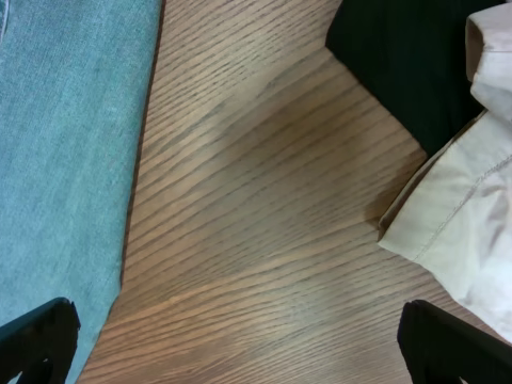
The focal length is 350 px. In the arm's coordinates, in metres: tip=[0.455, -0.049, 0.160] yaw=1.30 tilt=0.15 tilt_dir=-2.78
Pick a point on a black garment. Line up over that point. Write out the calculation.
Black garment: pixel (396, 37)
Spot straight below the gripper: (258, 169)
Offset right in the picture: about 0.081 m
Offset up in the picture: about 0.087 m
Picture right, in the arm's axes = (cos(yaw), sin(yaw)) = (cos(1.30), sin(1.30)) = (0.267, 0.964)
Picture up, in the arm's axes = (-sin(yaw), cos(yaw)) = (-0.964, 0.267)
Move = offset right * picture right + offset up * picture up = 0.081 * (0.267, 0.964) + 0.087 * (-0.964, 0.267) = (-0.062, 0.101) m
Goal = tip + move = (0.455, -0.049) + (-0.062, 0.101) = (0.393, 0.052) m
Distance to move = sqrt((-0.062)^2 + 0.101^2) = 0.119 m
Lined up before the move (within 0.02 m)? 0.119 >= 0.02, so no
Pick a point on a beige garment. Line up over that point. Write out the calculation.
Beige garment: pixel (486, 223)
Spot straight below the gripper: (258, 169)
Offset right in the picture: about 0.148 m
Offset up in the picture: about -0.024 m
Picture right, in the arm's axes = (cos(yaw), sin(yaw)) = (cos(1.30), sin(1.30)) = (0.267, 0.964)
Picture up, in the arm's axes = (-sin(yaw), cos(yaw)) = (-0.964, 0.267)
Move = offset right * picture right + offset up * picture up = 0.148 * (0.267, 0.964) + (-0.024) * (-0.964, 0.267) = (0.063, 0.136) m
Goal = tip + move = (0.455, -0.049) + (0.063, 0.136) = (0.518, 0.087) m
Distance to move = sqrt(0.063^2 + 0.136^2) = 0.150 m
Lined up before the move (within 0.02 m)? 0.150 >= 0.02, so no
